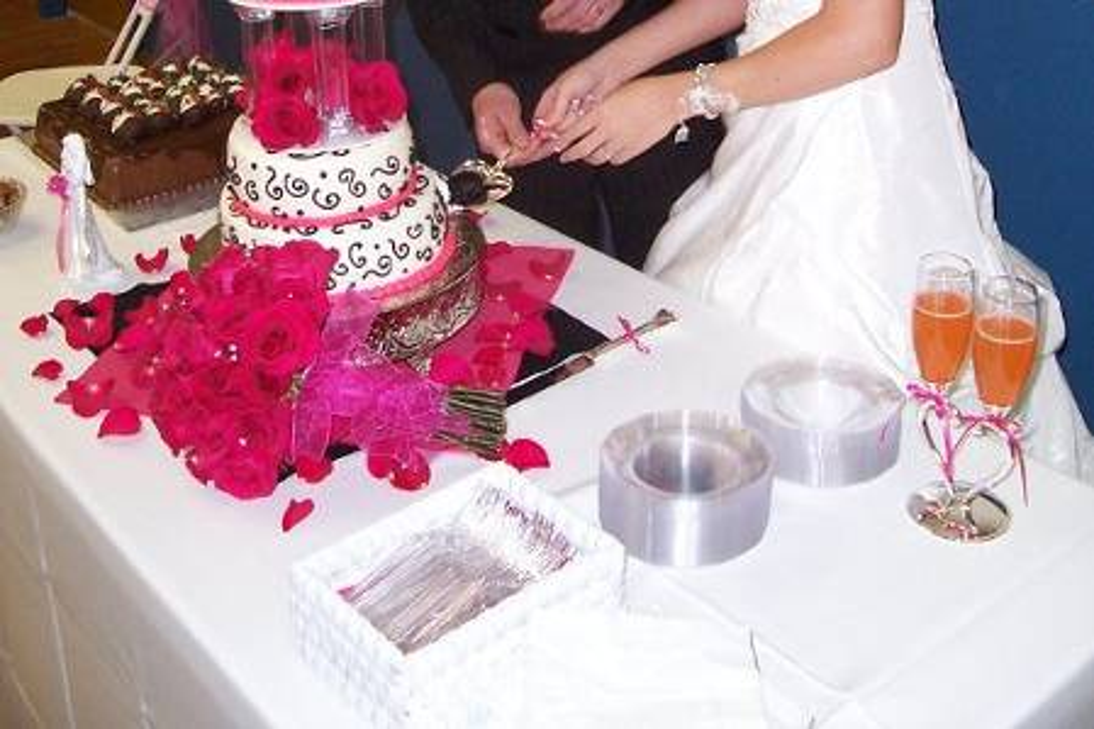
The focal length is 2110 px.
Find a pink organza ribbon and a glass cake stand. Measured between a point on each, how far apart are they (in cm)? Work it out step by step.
Pink organza ribbon: at (364, 393), depth ≈ 227.6 cm
Glass cake stand: at (420, 303), depth ≈ 240.4 cm
Difference across the image ≈ 11.4 cm
Depth difference = 240.4 - 227.6 = 12.8 cm
Total distance = √(difference across the image² + depth difference²) = √(11.4² + 12.8²) = 17.1 cm
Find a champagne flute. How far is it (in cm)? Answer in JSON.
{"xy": [939, 379], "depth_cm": 225.7}
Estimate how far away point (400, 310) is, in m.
2.388
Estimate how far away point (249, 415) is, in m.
2.218
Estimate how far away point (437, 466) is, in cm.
231.5
